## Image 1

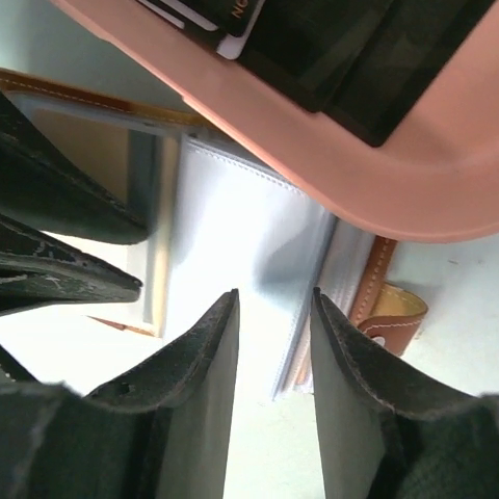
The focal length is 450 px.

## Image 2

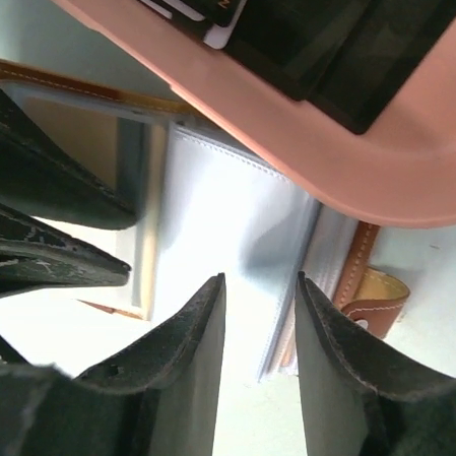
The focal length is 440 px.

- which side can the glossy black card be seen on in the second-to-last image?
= right
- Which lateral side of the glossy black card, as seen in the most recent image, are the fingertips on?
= left
